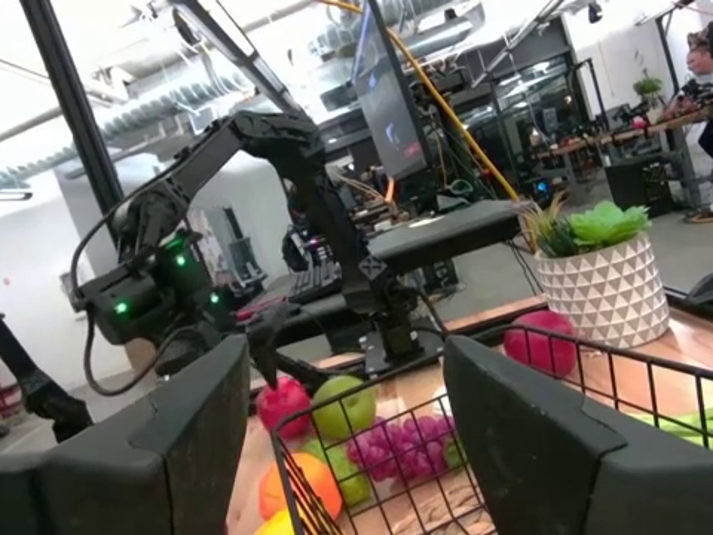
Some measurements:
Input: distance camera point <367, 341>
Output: approx. 91.2cm
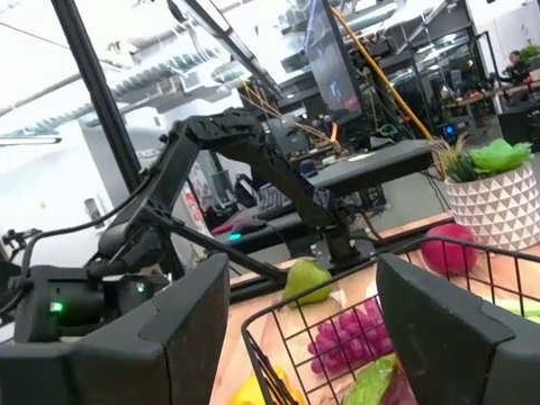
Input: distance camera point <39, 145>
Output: approx. 420.9cm
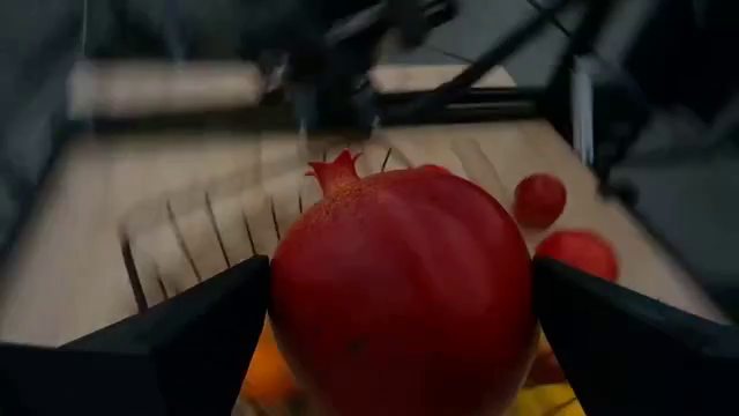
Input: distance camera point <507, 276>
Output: approx. 8.8cm
